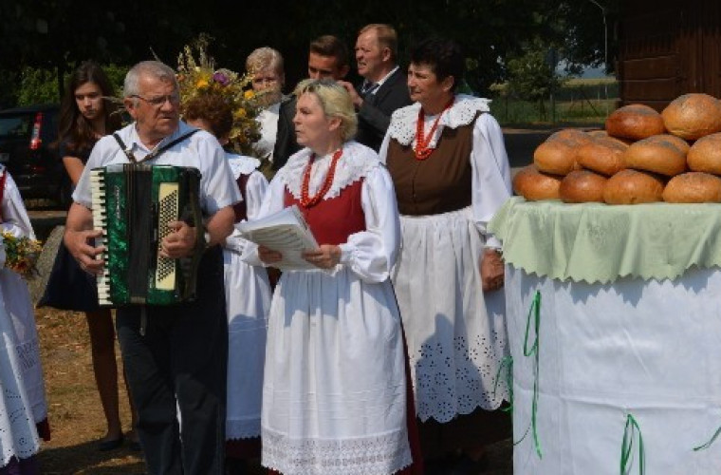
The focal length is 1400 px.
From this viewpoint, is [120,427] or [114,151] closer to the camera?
[114,151]

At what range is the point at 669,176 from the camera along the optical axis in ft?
15.1

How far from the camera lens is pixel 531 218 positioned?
4828 mm

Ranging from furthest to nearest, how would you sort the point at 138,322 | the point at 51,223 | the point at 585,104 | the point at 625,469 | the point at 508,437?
the point at 585,104
the point at 51,223
the point at 508,437
the point at 138,322
the point at 625,469

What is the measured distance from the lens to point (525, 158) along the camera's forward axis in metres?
27.4

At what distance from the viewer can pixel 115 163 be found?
213 inches

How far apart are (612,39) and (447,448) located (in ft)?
140

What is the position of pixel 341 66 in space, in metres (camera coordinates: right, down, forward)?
(-0.10, -0.91, 7.42)

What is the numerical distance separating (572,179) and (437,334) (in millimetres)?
1602

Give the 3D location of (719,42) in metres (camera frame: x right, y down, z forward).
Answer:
(3.14, -1.71, 12.27)

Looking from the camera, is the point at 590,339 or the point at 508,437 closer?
the point at 590,339

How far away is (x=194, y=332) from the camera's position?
5562mm

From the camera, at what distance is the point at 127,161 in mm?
5492

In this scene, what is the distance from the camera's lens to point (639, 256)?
4465 millimetres

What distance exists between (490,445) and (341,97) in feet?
7.57

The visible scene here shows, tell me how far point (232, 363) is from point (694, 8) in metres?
7.63

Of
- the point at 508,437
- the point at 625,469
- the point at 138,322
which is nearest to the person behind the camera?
the point at 625,469

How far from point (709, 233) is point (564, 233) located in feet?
1.70

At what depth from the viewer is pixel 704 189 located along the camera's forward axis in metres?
4.45

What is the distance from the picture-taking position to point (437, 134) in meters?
6.21

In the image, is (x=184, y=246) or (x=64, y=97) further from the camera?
(x=64, y=97)

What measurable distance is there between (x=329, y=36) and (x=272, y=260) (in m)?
2.46

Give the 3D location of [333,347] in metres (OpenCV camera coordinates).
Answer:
(-0.11, 0.43, 5.48)
